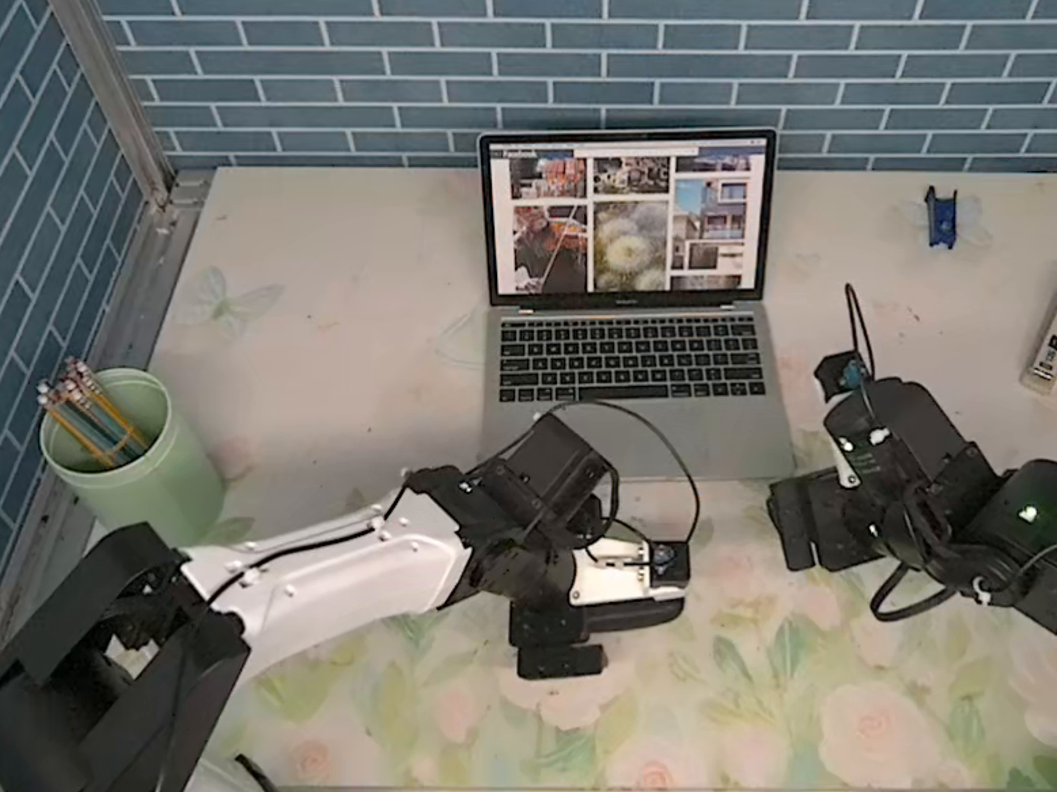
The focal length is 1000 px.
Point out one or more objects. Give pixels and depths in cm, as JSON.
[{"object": "blue binder clip", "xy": [942, 205], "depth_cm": 118.1}]
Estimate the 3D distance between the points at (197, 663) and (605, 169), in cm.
66.4
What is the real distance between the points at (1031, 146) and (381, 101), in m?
0.801
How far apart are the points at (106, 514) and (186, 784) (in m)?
0.480
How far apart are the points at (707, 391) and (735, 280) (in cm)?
13.3
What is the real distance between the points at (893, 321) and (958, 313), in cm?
7.2
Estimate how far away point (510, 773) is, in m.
0.808
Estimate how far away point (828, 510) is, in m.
0.713
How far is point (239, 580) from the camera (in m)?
0.484
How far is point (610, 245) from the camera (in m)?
1.056
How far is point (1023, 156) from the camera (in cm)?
125.9
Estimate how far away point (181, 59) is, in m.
1.130
